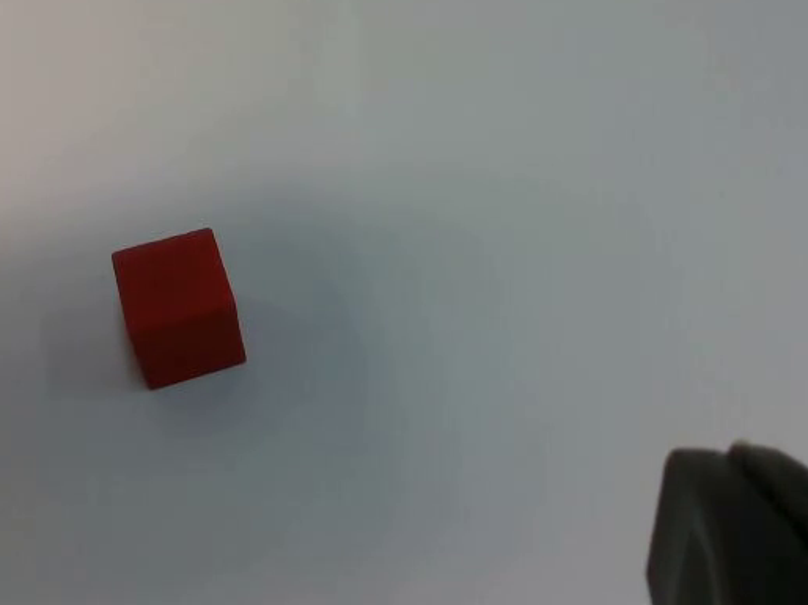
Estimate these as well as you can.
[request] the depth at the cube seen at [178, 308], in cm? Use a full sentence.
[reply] The camera sees the cube seen at [178, 308] at a depth of 43.1cm.
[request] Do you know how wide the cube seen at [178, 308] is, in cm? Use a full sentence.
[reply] The physical width of the cube seen at [178, 308] comes out to 5.0cm.
